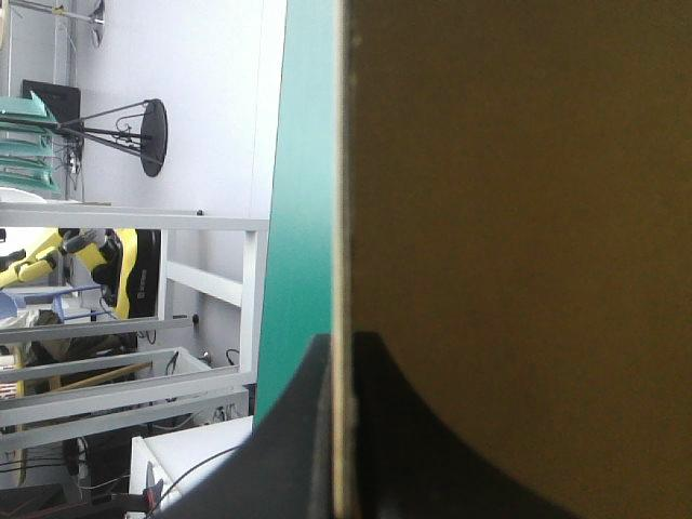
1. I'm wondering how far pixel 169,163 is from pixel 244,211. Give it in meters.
0.98 m
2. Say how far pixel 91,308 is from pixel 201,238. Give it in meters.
1.28 m
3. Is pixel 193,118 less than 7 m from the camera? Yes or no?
yes
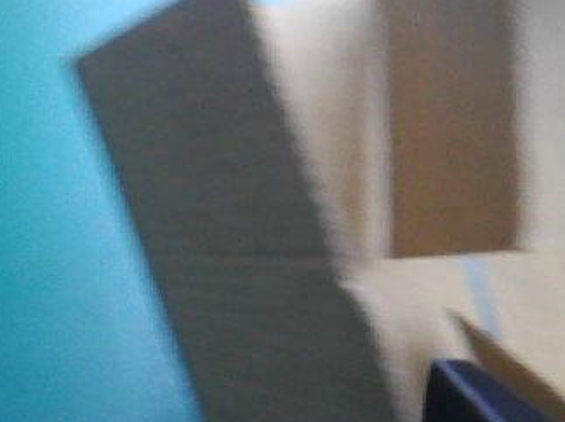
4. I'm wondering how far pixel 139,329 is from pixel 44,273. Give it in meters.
0.05 m
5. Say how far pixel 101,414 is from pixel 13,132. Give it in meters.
0.16 m
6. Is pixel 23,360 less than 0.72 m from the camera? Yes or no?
yes
